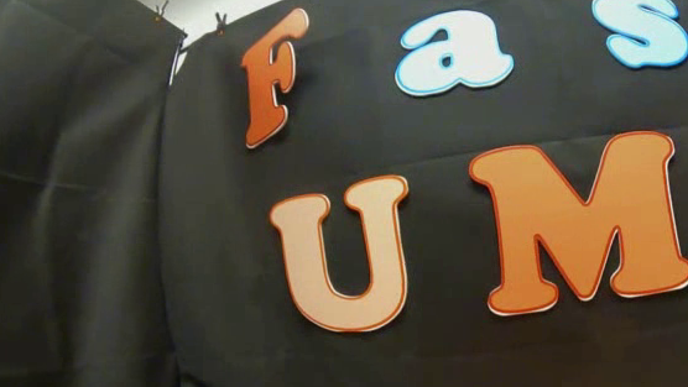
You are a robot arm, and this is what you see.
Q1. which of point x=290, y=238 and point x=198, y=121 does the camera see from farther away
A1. point x=198, y=121

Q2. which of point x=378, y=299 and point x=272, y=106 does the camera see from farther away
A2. point x=272, y=106

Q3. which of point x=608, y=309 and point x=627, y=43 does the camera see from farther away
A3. point x=627, y=43

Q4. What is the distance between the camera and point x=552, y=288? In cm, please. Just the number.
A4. 58.0

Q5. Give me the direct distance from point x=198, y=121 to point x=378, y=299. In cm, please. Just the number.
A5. 72.8

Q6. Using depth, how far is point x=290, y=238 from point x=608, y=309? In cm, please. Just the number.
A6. 63.7

